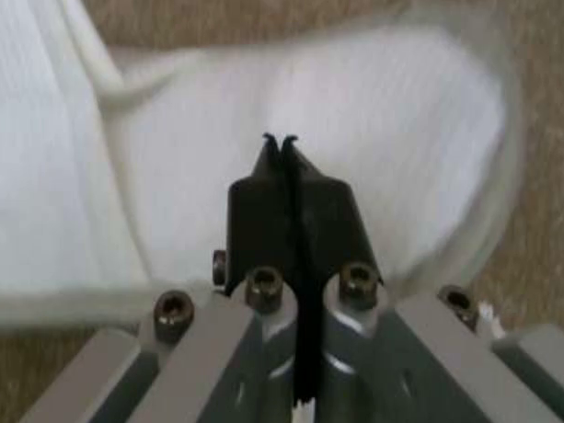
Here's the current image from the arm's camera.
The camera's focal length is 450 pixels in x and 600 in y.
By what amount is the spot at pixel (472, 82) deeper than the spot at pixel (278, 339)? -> Around 15 centimetres deeper.
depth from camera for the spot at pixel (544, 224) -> The camera is 23 centimetres from the spot at pixel (544, 224).
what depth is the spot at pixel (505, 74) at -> It's roughly 26 centimetres from the lens.
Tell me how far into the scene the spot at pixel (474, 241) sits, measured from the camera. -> Around 22 centimetres.
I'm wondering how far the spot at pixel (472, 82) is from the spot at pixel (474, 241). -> Looks like 6 centimetres.
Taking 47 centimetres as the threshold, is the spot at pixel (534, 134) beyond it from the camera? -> No.
